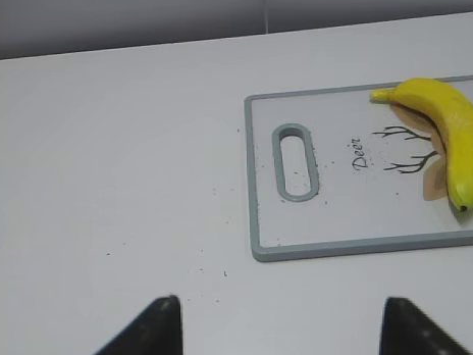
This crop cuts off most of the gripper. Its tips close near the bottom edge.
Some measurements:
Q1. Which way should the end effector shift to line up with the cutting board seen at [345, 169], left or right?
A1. Right.

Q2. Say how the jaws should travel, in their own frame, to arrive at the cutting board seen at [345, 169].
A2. 68mm to the right, then 71mm down, then 362mm forward.

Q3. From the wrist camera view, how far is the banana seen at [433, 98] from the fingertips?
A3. 434mm.

